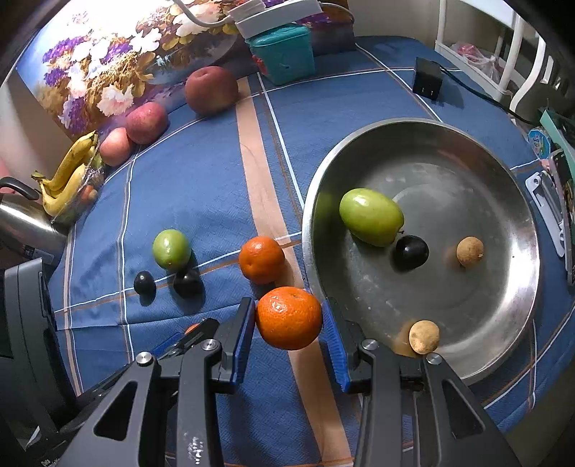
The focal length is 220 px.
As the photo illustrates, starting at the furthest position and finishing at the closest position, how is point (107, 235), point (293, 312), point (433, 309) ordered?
point (107, 235) → point (433, 309) → point (293, 312)

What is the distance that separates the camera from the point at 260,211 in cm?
19.9

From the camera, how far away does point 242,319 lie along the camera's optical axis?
9.9 cm

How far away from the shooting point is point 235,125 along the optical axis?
24.3 centimetres

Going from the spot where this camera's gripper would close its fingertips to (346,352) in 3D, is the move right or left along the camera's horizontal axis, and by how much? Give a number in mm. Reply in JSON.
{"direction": "right", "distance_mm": 22}

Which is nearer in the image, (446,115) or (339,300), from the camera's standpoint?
(339,300)

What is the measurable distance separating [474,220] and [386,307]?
12.5 centimetres

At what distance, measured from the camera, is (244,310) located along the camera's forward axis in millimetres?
107

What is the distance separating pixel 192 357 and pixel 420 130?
9.57 inches

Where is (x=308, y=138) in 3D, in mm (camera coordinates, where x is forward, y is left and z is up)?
(212, -23, 115)

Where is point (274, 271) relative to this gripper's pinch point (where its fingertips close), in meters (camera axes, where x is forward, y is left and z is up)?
(0.033, 0.010, 0.019)

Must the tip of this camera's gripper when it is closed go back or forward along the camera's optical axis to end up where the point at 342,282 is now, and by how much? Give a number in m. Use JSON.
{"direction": "forward", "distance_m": 0.030}

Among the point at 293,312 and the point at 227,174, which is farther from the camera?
the point at 227,174

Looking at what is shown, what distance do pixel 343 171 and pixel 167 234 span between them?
0.533ft

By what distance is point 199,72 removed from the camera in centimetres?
21.7

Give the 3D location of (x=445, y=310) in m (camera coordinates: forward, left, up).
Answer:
(0.141, -0.130, -0.052)

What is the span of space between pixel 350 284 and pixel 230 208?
0.426 feet

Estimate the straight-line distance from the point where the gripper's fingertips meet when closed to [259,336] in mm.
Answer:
59

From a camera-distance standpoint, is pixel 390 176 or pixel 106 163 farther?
pixel 106 163

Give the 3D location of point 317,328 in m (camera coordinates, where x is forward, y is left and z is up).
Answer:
(0.114, -0.017, -0.045)

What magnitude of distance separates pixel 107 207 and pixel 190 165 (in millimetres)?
186

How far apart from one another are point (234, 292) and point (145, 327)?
0.12 m

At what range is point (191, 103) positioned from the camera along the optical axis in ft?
0.78

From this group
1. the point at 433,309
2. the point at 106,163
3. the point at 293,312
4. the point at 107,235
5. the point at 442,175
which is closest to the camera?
the point at 293,312

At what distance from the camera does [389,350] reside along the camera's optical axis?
7.3 cm

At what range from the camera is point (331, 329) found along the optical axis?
0.316 feet

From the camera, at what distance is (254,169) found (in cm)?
21.3
